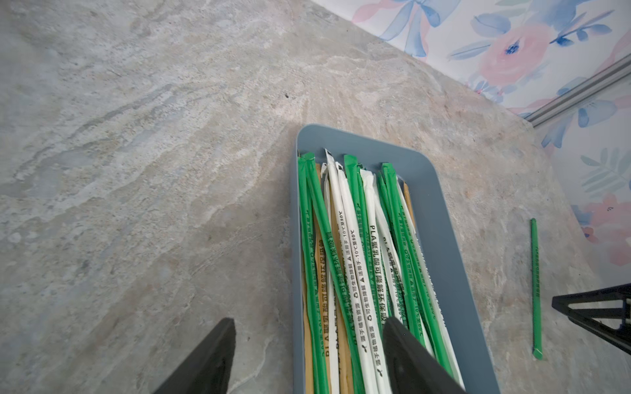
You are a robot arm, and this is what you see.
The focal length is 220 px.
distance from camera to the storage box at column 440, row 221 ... 25.8 centimetres
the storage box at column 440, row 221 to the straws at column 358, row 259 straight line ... 12.4 centimetres
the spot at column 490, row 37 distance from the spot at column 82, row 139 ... 69.7 centimetres
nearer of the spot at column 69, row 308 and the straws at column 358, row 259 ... the spot at column 69, row 308
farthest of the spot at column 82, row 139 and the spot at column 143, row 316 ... the spot at column 82, row 139
